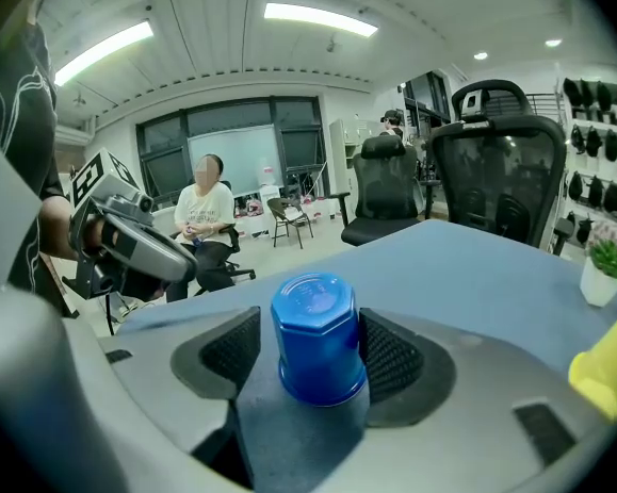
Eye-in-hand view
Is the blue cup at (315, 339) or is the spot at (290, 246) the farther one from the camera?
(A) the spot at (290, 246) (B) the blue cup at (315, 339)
A
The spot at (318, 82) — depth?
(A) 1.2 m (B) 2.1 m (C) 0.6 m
B
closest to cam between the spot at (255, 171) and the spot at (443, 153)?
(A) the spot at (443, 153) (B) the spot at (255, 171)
A
